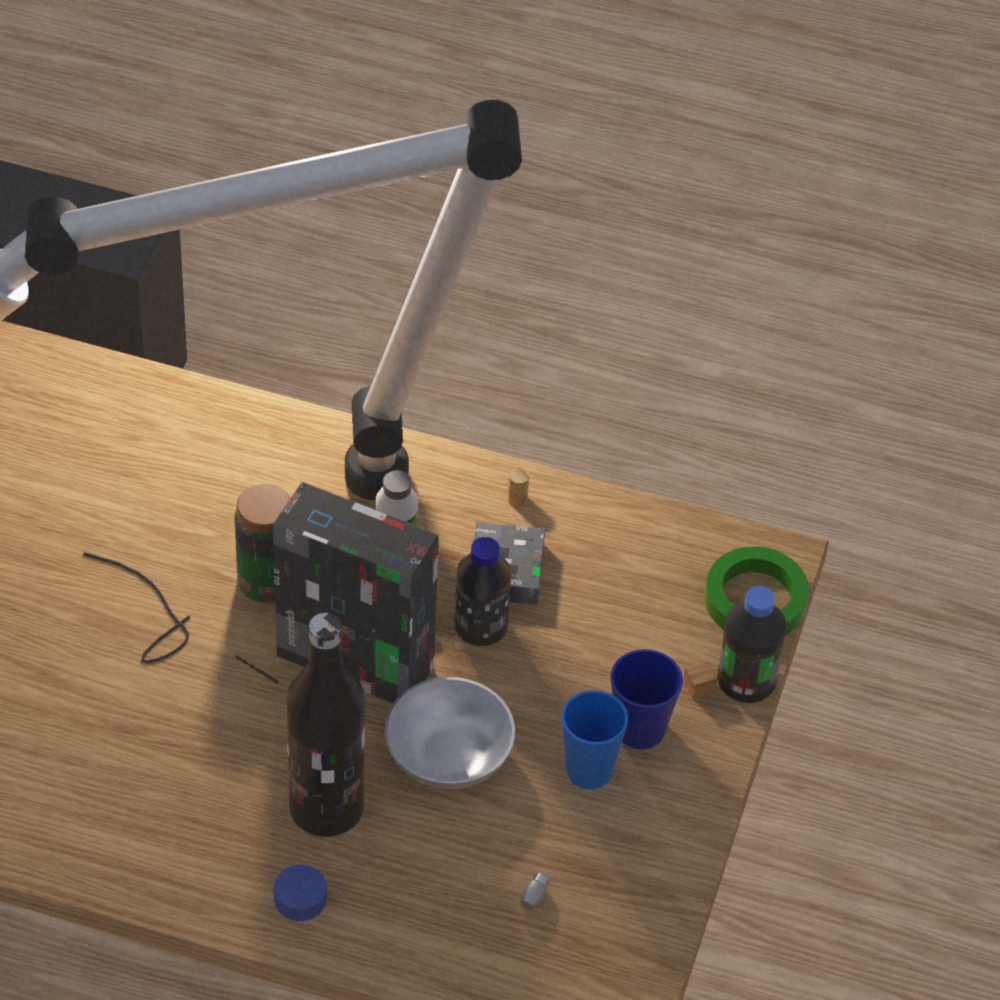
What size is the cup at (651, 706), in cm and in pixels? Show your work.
Actual span: about 9.9 cm
Edges: (639, 649), (659, 742)
Span in the image = sqrt((659 - 639)^2 + (742 - 649)^2) = 95 px
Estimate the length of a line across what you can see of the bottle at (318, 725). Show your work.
Actual span: about 7.5 cm
Edges: (287, 725), (364, 725)
Span in the image = 364 - 287 = 77 px
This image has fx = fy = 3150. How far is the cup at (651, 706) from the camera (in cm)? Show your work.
Distance = focal length * actual span / span in the image = 3150 * 9.9 / 95 = 328.3 cm
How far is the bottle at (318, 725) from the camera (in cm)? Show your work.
Distance = focal length * actual span / span in the image = 3150 * 7.5 / 77 = 306.8 cm
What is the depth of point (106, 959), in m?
4.004
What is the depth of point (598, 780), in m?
3.215
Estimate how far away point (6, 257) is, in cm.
320.1
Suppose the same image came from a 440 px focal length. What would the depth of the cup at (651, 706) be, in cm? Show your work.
Distance = focal length * actual span / span in the image = 440 * 9.9 / 95 = 45.9 cm
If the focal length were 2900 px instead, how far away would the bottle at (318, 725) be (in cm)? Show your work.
Distance = focal length * actual span / span in the image = 2900 * 7.5 / 77 = 282.5 cm
